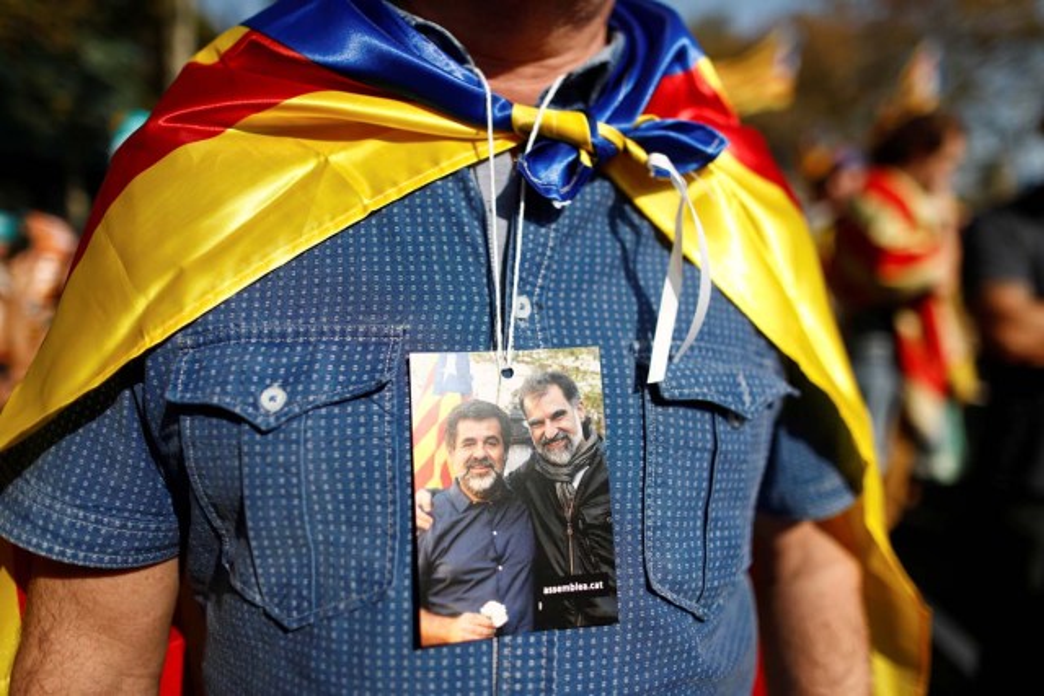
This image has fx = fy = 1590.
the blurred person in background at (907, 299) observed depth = 476 centimetres
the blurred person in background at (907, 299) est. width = 38 centimetres
